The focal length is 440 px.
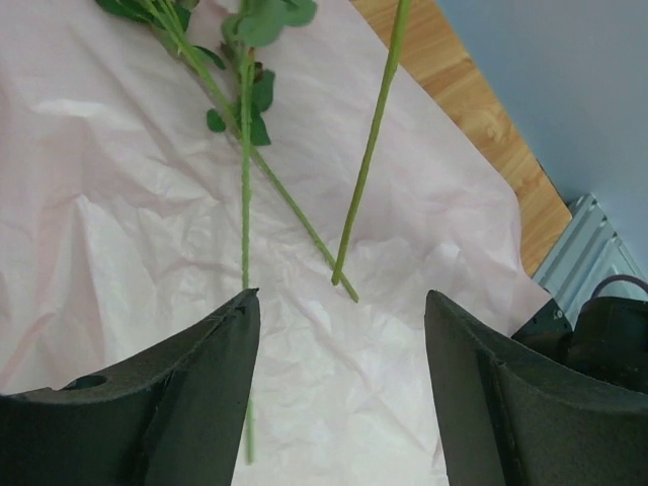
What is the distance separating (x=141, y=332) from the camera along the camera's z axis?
29.5cm

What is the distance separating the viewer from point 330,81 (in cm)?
43.4

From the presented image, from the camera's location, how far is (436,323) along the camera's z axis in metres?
0.127

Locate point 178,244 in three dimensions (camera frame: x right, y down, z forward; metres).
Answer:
(-0.105, 0.001, 0.320)

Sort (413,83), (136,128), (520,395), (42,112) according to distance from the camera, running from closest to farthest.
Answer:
(520,395), (42,112), (136,128), (413,83)

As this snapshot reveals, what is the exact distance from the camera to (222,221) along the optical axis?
343 millimetres

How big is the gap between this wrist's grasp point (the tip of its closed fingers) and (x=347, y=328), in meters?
0.229

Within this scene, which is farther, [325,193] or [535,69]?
[535,69]

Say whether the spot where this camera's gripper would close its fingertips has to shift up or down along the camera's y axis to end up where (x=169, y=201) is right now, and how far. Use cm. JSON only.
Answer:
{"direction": "up", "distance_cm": 4.9}

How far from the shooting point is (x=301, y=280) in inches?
14.31

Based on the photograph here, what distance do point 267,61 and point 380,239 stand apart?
0.194 metres

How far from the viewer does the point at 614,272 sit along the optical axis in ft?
1.936

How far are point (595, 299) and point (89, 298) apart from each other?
0.396 metres

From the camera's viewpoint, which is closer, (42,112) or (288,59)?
(42,112)

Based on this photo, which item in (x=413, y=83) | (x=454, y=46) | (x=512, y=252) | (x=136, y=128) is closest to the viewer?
(x=136, y=128)

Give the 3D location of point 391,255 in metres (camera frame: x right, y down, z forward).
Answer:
(0.062, 0.012, 0.399)

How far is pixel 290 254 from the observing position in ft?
1.196

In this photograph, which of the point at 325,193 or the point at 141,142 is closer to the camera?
the point at 141,142

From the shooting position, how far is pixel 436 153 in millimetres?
462

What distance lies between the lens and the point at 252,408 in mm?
320

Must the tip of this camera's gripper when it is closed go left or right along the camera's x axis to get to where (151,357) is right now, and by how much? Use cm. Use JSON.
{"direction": "left", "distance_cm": 4.0}

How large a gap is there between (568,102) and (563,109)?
0.036 feet

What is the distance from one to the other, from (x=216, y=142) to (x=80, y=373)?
0.194 metres

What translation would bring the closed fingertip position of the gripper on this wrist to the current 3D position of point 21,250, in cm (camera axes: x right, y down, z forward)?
(-17.9, -1.5, 10.8)

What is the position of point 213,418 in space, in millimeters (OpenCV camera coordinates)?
(-24, 38, 96)

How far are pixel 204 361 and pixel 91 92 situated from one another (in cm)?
30.3

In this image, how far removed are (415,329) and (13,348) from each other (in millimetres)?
290
